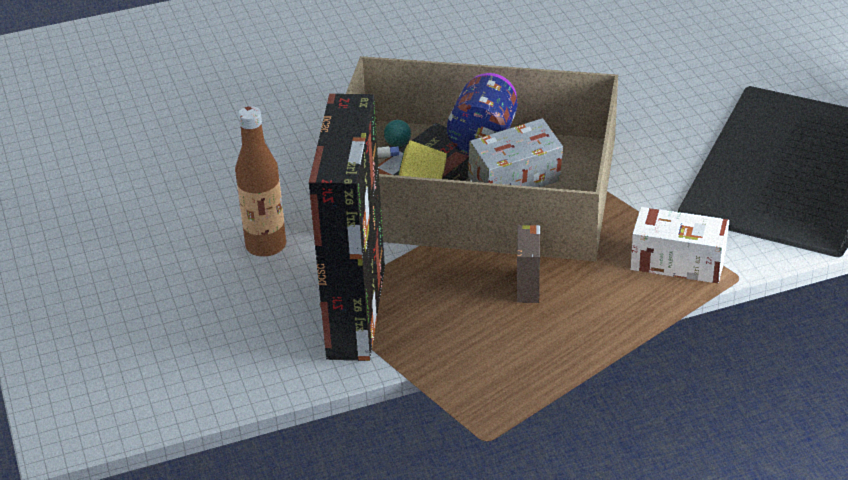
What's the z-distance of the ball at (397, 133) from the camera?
Roughly 2.48 m.
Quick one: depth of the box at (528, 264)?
Roughly 2.18 m.
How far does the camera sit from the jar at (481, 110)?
Roughly 2.33 m.
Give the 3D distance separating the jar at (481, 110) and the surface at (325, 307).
Roughly 0.42 m.
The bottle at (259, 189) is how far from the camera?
Roughly 2.25 m.
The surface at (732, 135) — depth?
Roughly 2.49 m.
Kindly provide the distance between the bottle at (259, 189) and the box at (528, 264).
Roughly 0.39 m.
